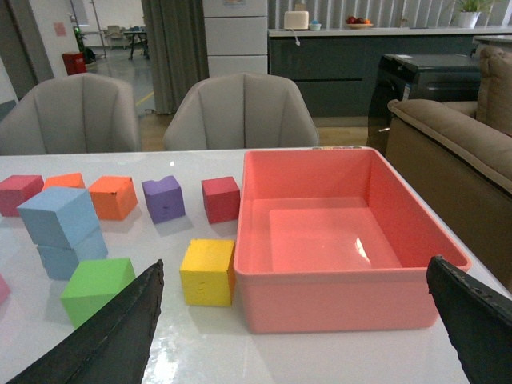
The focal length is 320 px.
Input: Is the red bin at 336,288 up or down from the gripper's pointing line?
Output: Down.
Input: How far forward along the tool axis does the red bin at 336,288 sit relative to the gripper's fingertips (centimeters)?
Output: 16 cm.
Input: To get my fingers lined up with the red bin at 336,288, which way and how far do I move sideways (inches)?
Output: 3 in right.
